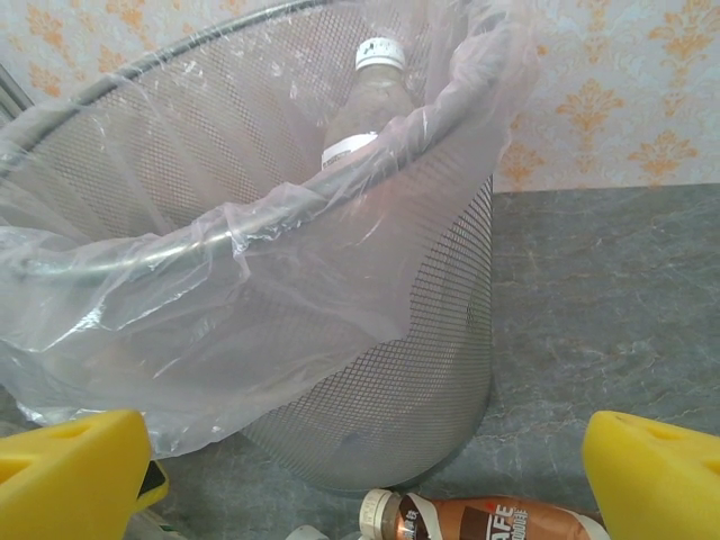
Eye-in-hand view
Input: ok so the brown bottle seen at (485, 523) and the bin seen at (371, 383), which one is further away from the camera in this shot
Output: the brown bottle
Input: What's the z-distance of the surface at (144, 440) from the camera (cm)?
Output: approximately 9.3 centimeters
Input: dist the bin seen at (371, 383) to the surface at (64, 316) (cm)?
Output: approximately 13.4 centimeters
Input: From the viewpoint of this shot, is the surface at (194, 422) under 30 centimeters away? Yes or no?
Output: yes
